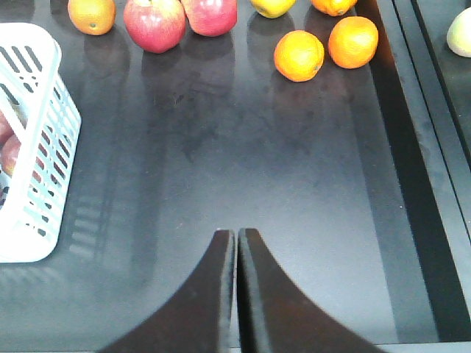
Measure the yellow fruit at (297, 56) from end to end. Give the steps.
True span: about 7.0 cm
Opposite edges: (285, 75), (312, 34)
Span in pixels = sqrt((312 - 285)^2 + (75 - 34)^2) = 49 px
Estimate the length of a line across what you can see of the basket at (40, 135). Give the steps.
True span: about 27.6 cm
Opposite edges: (40, 27), (40, 259)
Span in pixels = 259 - 27 = 232 px
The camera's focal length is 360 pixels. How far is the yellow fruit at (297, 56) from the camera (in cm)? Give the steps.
Depth = focal length * true span / span in pixels = 360 * 7.0 / 49 = 51.4 cm
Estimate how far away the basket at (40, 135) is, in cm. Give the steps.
Depth = focal length * true span / span in pixels = 360 * 27.6 / 232 = 42.8 cm
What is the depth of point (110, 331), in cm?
42.1
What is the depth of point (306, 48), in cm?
53.6
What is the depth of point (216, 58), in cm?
61.2
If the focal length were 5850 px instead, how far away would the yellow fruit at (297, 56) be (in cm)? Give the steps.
Depth = focal length * true span / span in pixels = 5850 * 7.0 / 49 = 835.7 cm
